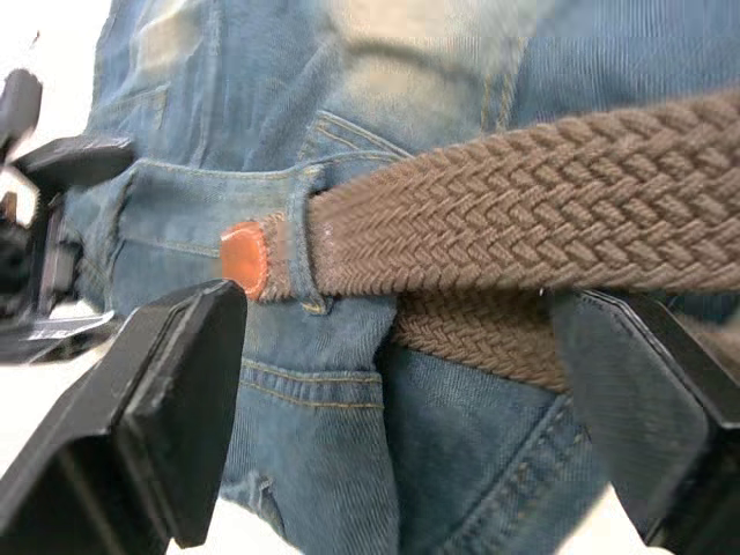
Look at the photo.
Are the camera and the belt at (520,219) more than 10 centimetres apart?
No.
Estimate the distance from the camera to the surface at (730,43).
9.9 centimetres.
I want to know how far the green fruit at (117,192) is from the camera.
Can't see any green fruit.
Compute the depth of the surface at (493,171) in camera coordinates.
9.1 centimetres.
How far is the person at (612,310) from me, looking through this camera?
Not found.
